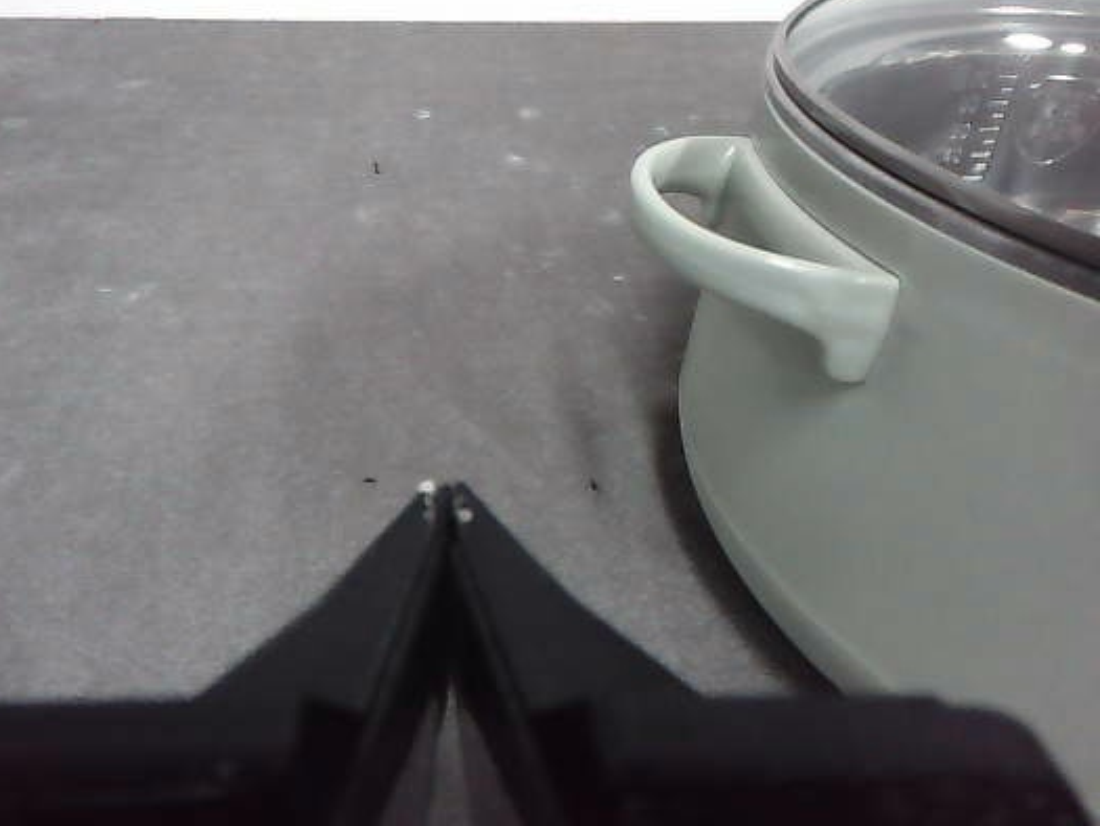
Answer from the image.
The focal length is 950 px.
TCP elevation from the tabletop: 11.8 cm
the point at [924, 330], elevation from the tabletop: 11.3 cm
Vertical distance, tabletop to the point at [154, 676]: 0.0 cm
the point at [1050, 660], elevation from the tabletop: 6.5 cm
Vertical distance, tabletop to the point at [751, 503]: 4.6 cm
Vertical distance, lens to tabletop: 21.4 cm
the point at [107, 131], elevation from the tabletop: 0.0 cm
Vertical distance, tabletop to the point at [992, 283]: 12.8 cm
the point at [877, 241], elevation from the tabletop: 12.4 cm
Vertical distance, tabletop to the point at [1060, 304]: 13.0 cm
